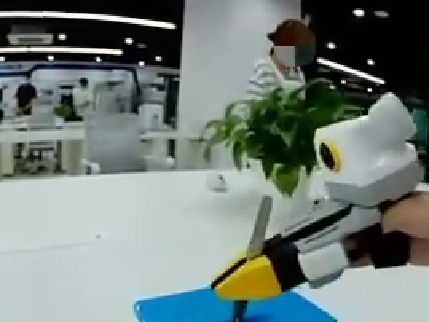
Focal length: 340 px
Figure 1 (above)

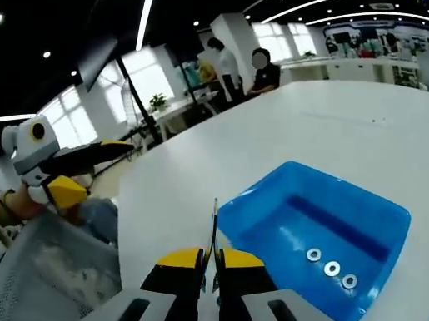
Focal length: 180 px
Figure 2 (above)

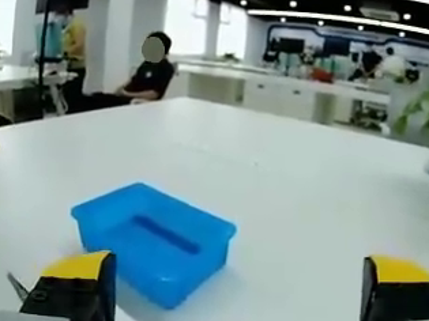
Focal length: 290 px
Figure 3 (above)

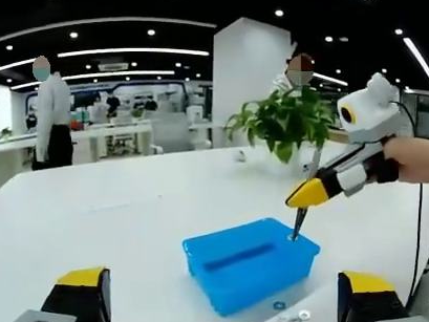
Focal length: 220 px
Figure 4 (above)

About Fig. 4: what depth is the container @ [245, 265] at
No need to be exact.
13 inches
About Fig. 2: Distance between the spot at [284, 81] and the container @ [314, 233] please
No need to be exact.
118 inches
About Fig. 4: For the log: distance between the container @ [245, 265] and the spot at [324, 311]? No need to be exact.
6 inches
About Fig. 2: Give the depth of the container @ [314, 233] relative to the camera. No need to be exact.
6 inches
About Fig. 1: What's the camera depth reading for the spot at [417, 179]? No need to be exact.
9 inches
